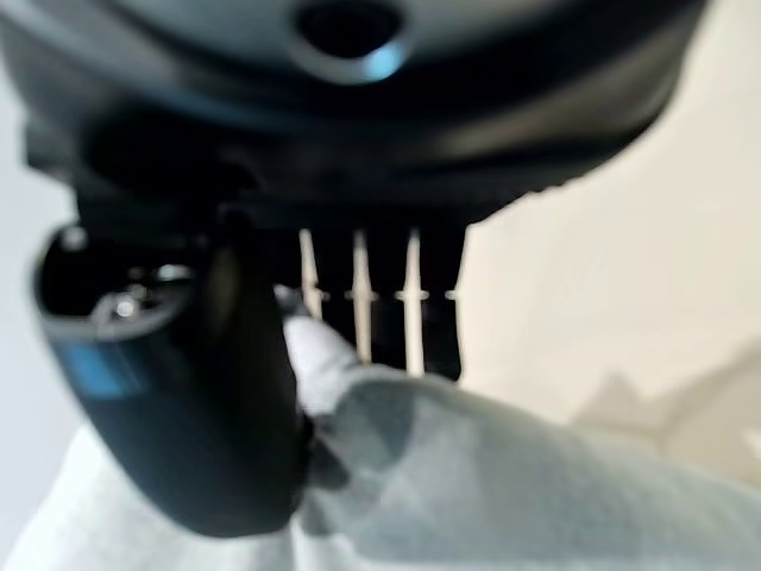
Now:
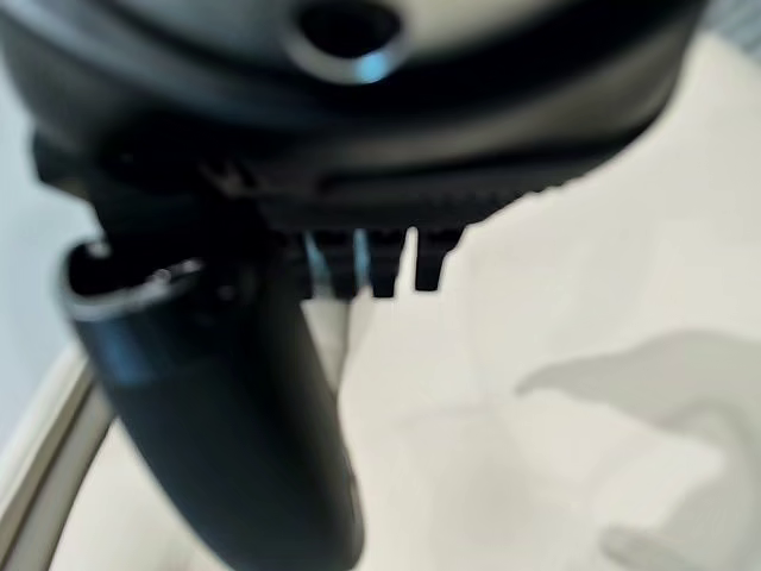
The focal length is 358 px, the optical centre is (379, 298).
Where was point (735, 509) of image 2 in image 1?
[637, 400]
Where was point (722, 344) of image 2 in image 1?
[658, 286]
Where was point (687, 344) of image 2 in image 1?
[636, 285]
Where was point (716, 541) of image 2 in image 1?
[621, 419]
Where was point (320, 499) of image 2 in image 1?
on the gripper
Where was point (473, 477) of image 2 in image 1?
[478, 379]
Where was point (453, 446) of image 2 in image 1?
[467, 358]
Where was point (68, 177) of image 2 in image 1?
on the gripper
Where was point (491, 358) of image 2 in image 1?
[502, 292]
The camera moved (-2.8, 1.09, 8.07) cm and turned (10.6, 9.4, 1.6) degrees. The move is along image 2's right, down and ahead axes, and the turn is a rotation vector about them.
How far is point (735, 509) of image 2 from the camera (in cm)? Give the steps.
Same point in image 1: (637, 400)
Lens distortion: small
With the camera's turn undone = (637, 400) rotated by (-10.6, -9.4, -1.6) degrees = (573, 456)
Parallax in x = 573 - 735 = -162 px
Pixels from centre = 573 - 379 = 194 px
Depth = (focal length * move right - pixels from centre * move ahead) / parallax = (358 * (-2.8) - 194 * 8.07) / (-162) = (-1002.4 - 1565.58) / (-162) = -2567.98 / (-162) = 15.9 cm
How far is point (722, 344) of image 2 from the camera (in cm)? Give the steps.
Same point in image 1: (658, 286)
Lens distortion: small
With the camera's turn undone = (658, 286) rotated by (-10.6, -9.4, -1.6) degrees = (576, 344)
Parallax in x = 576 - 722 = -146 px
Pixels from centre = 576 - 379 = 197 px
Depth = (focal length * move right - pixels from centre * move ahead) / parallax = (358 * (-2.8) - 197 * 8.07) / (-146) = (-1002.4 - 1589.79) / (-146) = -2592.19 / (-146) = 17.8 cm
